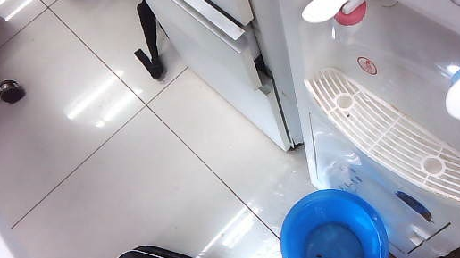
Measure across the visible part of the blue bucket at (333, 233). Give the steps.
Real span ≈ 20.8 cm
Edge pixels: (281, 244), (387, 244)
Span in pixels = 387 - 281 = 106 px
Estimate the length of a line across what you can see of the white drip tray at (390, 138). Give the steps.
Real span ≈ 6.2 cm
Edge pixels: (377, 162), (407, 118)
Span in pixels = sqrt((407 - 377)^2 + (162 - 118)^2) = 53 px
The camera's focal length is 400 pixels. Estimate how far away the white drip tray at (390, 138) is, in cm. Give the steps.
Depth = focal length * real span / span in pixels = 400 * 6.2 / 53 = 46.8 cm
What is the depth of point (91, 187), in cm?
121.1
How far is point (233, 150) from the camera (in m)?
1.163
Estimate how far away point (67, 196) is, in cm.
121.5
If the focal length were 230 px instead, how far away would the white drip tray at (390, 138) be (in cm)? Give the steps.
Depth = focal length * real span / span in pixels = 230 * 6.2 / 53 = 26.9 cm
